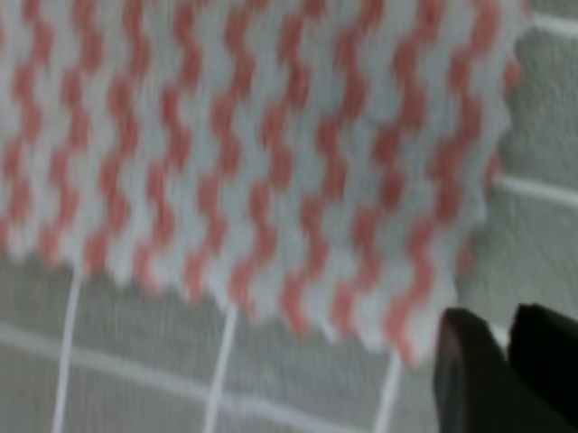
depth reading for the spot at pixel column 212, row 309	0.161 m.
estimated 3D distance, the spot at pixel column 568, row 181 to the spot at pixel column 212, row 309	0.102 m.
depth reading for the spot at pixel column 144, row 416	0.169 m.
far object the spot at pixel column 270, row 400 vs the spot at pixel column 486, row 44	The spot at pixel column 270, row 400.
the spot at pixel column 317, row 213 camera distance	0.152 m.
